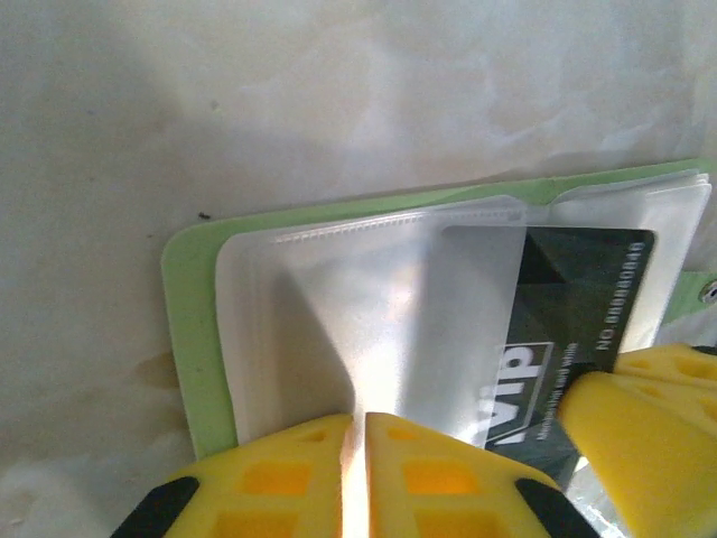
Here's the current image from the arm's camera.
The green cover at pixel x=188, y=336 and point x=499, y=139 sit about 0.068 m from each other.
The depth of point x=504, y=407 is 0.109 m.
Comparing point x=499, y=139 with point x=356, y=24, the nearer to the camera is point x=356, y=24.
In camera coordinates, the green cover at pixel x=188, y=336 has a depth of 0.068 m.
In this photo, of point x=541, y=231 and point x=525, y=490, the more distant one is point x=541, y=231.
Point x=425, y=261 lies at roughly 0.085 m from the camera.
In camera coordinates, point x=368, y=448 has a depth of 0.073 m.
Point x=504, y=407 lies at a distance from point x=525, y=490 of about 0.051 m.
